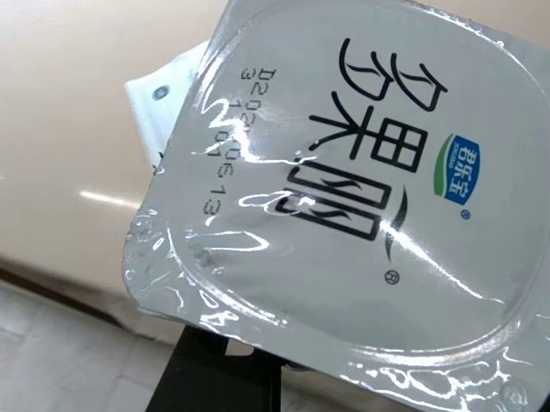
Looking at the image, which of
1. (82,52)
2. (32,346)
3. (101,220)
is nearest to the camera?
(101,220)

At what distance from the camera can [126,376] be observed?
125.2 cm

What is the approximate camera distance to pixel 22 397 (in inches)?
52.79

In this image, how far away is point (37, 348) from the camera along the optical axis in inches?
54.17

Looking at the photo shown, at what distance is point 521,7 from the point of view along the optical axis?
0.34 meters

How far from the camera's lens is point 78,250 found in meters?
0.36

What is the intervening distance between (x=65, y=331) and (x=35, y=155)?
105.9 cm

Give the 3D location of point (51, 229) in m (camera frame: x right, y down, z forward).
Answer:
(-0.156, 0.017, 0.379)

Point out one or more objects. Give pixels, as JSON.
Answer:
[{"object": "cup", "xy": [361, 199]}]

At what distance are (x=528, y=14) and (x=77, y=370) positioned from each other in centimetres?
129.0

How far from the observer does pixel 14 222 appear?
393mm

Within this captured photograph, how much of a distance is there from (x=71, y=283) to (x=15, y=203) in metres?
0.09

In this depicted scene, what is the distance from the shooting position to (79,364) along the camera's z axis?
1.31m

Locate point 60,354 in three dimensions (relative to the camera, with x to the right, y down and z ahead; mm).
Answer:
(-540, 377, 1346)

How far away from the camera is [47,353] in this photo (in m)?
1.36

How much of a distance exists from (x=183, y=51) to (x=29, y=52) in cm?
15.9

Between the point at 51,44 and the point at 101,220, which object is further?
the point at 51,44
